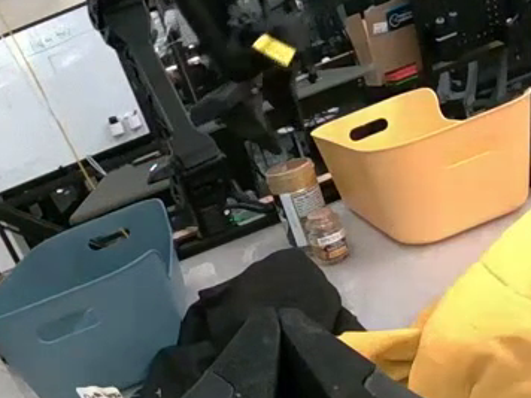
Query: To set a cup down as far from the blue bin near (79, 316) as possible, which side of the image should it go on, left or right?
Result: right
Query: After flipping this image so left swaps with right, is the blue bin near (79, 316) on the right or left?
Result: right
